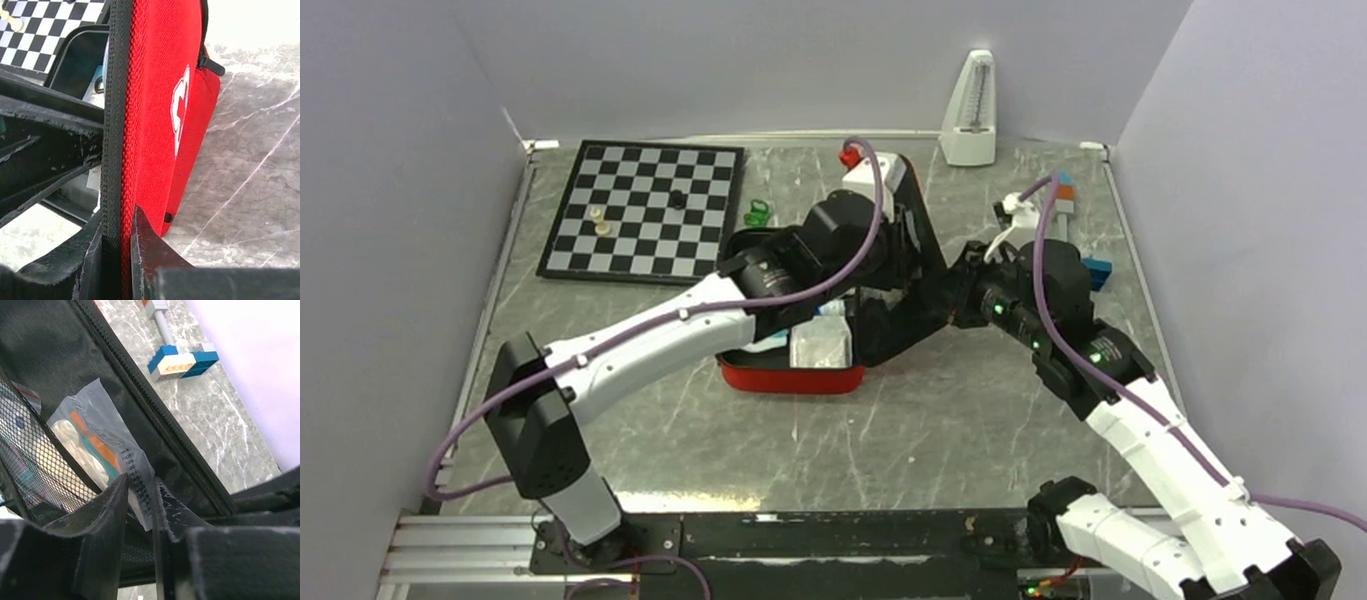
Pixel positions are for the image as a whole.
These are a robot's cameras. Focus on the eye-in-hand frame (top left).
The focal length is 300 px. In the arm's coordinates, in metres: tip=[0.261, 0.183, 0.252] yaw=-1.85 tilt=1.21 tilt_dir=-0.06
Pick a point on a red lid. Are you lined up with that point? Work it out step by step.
Red lid: pixel (157, 85)
Spot straight below the gripper: (231, 240)
Offset right in the image: about 0.029 m, after correcting for the viewing angle (in raw pixels, the point is left of the landing spot)
Offset up in the image: about 0.052 m
Image right, in the arm's axes = (cos(yaw), sin(yaw)) = (cos(-1.85), sin(-1.85)) = (-0.276, -0.961)
Image up, in the arm's axes = (-sin(yaw), cos(yaw)) = (0.961, -0.276)
Move = offset right * image right + offset up * image up = 0.029 * (-0.276, -0.961) + 0.052 * (0.961, -0.276) = (0.042, -0.042) m
New position = tip + move = (0.261, 0.183) + (0.042, -0.042) = (0.303, 0.141) m
Length of the move = sqrt(0.042^2 + (-0.042)^2) = 0.059 m
Lined up (within 0.02 m)? 0.059 >= 0.02, so no
